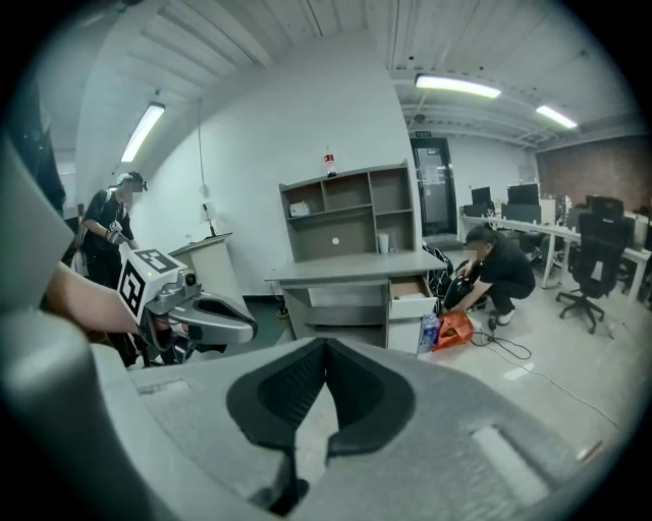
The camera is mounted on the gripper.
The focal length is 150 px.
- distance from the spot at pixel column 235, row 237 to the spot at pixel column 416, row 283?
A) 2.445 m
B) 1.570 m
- B
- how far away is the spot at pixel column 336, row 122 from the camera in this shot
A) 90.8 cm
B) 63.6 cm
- A
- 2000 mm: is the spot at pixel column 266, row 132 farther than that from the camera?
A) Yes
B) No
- B
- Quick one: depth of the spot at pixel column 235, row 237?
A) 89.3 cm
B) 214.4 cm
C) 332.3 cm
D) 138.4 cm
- D
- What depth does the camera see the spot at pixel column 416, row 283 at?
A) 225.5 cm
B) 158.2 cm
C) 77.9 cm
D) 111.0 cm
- C
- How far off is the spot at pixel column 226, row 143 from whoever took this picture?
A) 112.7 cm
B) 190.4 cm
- A
